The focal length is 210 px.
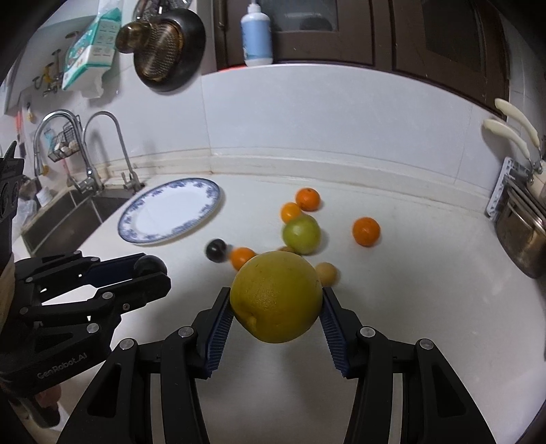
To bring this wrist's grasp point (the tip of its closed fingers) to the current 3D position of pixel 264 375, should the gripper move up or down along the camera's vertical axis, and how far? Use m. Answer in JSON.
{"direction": "down", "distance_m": 0.089}

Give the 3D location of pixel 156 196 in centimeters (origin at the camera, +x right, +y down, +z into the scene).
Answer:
(-26.7, -8.7, 41.2)

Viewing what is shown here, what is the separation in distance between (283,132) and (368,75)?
8.42 inches

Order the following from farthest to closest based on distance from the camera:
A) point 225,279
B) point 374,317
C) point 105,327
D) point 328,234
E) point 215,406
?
point 328,234 → point 225,279 → point 374,317 → point 215,406 → point 105,327

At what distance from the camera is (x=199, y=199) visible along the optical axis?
384 mm

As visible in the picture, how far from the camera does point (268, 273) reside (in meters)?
0.097

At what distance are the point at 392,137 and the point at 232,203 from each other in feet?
1.119

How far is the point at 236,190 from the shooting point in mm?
416

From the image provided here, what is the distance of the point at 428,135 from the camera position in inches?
12.01

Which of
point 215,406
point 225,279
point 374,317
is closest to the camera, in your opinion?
point 215,406

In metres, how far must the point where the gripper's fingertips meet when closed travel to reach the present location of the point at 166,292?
0.080

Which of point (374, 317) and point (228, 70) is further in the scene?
point (228, 70)

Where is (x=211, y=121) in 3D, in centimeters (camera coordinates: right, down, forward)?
(-15.0, -26.2, 41.7)

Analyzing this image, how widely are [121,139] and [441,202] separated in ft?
2.596

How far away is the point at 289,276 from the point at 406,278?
0.215m

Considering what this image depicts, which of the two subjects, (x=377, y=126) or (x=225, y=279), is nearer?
(x=225, y=279)

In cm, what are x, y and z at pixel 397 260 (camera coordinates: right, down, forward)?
(16.7, 3.5, 25.5)

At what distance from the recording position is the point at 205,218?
343 millimetres

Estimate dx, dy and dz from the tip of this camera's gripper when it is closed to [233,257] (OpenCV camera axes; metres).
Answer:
(-0.051, -0.010, 0.114)

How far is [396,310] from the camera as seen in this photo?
0.198m

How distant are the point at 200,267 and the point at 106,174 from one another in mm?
723

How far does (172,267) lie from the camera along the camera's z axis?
10.25 inches

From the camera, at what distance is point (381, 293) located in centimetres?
21.8

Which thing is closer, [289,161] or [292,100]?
[292,100]

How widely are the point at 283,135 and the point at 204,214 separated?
23.0 cm

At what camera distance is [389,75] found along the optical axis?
10.21 inches

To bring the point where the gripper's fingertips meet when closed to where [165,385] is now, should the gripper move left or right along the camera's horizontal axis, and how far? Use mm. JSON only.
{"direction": "left", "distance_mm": 35}
